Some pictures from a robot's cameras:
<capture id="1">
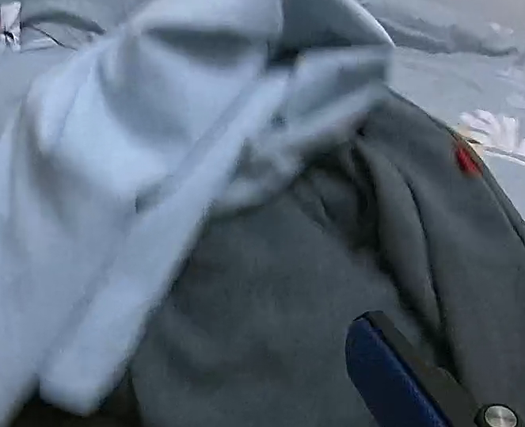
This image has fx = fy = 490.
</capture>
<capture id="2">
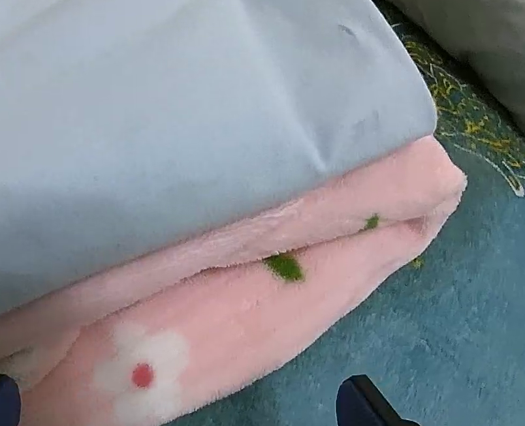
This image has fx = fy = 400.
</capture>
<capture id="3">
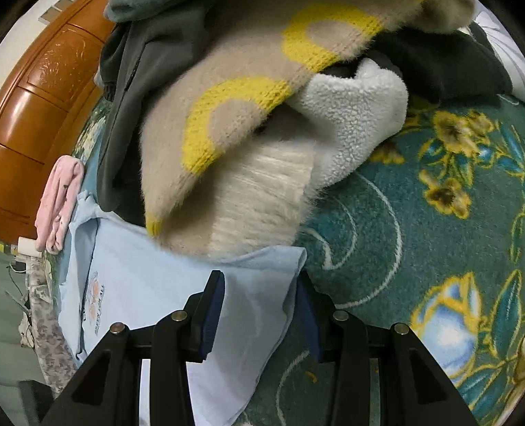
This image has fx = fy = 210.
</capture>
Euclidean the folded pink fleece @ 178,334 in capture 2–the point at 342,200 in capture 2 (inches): 2.7
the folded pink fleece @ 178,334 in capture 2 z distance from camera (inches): 4.7
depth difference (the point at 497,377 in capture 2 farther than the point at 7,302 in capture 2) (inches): 3.4
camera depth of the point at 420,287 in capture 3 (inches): 3.8
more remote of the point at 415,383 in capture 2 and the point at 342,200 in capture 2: point at 415,383 in capture 2
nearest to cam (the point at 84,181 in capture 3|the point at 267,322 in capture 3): point at 267,322 in capture 3
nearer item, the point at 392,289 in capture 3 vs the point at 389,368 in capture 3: point at 389,368 in capture 3
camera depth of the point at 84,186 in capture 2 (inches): 3.4
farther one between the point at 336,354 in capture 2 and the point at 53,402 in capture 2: point at 336,354 in capture 2
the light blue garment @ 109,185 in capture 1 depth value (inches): 6.5
